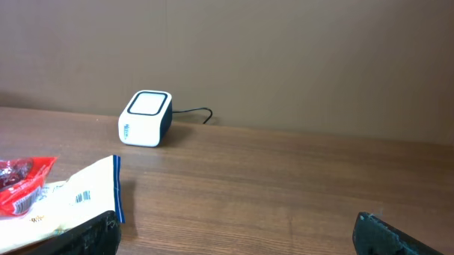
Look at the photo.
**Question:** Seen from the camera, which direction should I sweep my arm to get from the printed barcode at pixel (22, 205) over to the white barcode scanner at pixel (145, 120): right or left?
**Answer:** right

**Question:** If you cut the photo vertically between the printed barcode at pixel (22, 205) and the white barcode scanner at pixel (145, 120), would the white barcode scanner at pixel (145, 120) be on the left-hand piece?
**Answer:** no

